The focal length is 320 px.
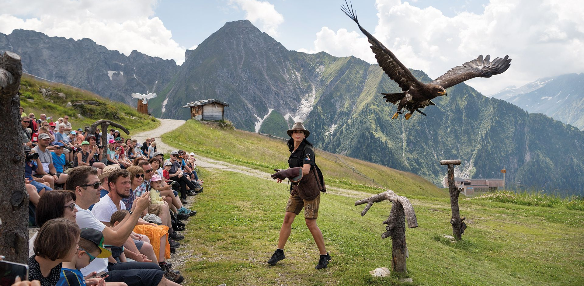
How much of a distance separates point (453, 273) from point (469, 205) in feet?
34.9

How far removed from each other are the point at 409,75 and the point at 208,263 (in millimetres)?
5929

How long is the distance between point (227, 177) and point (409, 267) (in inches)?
455

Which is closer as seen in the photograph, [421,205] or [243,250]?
[243,250]

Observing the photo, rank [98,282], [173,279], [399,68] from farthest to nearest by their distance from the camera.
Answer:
[399,68]
[173,279]
[98,282]

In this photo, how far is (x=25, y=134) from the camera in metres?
8.54

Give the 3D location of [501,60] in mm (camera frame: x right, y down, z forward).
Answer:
(6346, -2493, 9828)

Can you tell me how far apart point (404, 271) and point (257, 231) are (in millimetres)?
3486

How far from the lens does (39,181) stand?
692 cm

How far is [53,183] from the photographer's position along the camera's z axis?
744cm

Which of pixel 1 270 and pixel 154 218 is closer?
pixel 1 270

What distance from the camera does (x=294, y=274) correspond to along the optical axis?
5.33m

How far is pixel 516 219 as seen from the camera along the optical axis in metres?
12.8

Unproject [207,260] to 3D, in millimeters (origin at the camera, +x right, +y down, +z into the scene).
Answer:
(-1540, 2147, 5938)

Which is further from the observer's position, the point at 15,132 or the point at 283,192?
the point at 283,192

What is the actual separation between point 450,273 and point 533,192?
14532 millimetres

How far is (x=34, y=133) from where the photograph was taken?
11.0m

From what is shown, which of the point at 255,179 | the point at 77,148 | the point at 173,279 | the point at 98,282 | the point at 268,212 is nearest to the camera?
the point at 98,282

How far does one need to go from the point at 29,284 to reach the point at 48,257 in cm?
118

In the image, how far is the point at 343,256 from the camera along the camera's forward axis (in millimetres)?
6039

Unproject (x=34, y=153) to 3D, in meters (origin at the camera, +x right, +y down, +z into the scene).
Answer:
(-5.17, 0.21, 6.50)

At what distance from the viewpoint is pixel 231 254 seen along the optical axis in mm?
6207

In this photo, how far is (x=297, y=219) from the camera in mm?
8625
